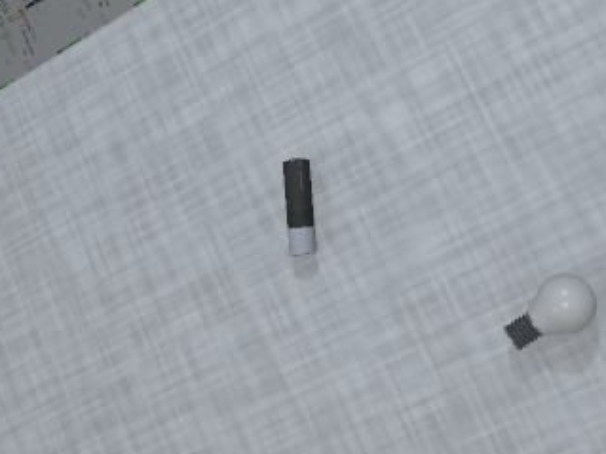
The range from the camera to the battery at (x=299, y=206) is 0.385 metres.
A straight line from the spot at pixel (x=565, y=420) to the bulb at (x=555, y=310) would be 0.063 metres long.
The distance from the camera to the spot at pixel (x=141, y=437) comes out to 0.433 metres.
